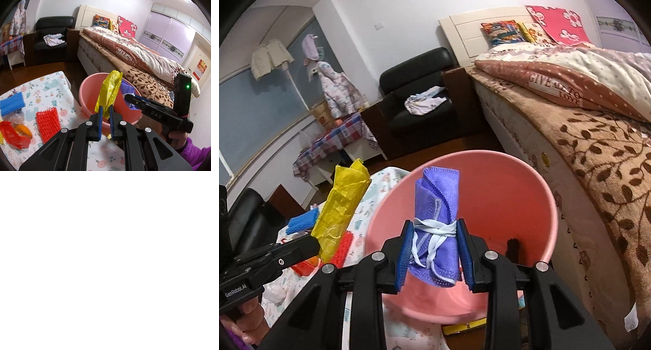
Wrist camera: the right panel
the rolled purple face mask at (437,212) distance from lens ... 11.4 centimetres
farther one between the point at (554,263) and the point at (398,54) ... the point at (398,54)
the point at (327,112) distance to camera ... 153.2 centimetres
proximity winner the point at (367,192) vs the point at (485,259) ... the point at (485,259)
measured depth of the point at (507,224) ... 26.3 centimetres
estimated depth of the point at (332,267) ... 6.4 centimetres
